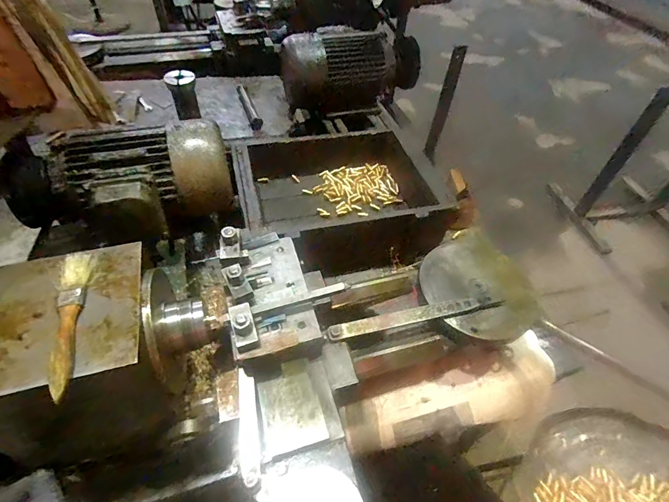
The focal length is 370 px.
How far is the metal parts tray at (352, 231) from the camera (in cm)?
81.4
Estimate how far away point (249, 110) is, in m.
0.933
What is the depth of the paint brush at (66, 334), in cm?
35.3
